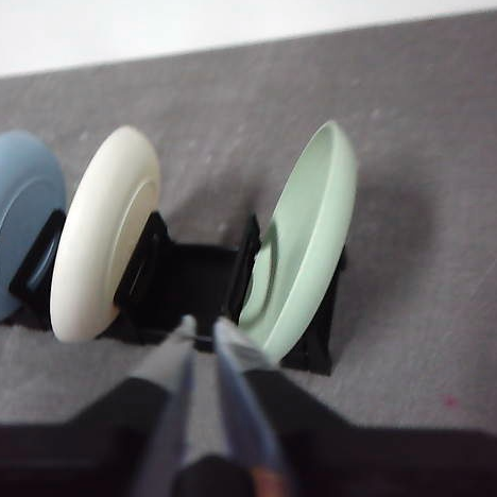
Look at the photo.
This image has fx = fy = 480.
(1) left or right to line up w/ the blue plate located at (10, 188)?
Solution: left
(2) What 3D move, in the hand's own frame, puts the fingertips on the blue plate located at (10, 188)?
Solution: left 0.174 meters / down 0.040 meters / forward 0.303 meters
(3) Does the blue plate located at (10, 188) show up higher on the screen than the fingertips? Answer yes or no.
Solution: yes
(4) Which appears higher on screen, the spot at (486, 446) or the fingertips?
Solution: the fingertips
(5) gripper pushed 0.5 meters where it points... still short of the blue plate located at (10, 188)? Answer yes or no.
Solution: no
